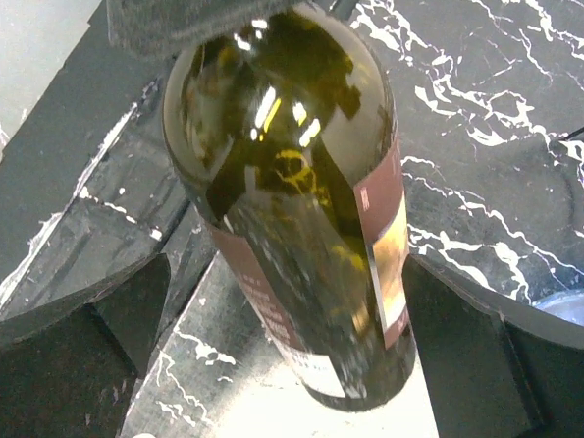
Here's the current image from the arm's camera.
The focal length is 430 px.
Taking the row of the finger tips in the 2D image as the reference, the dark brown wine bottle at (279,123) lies above it.
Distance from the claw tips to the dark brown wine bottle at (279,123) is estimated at 5.8 centimetres.
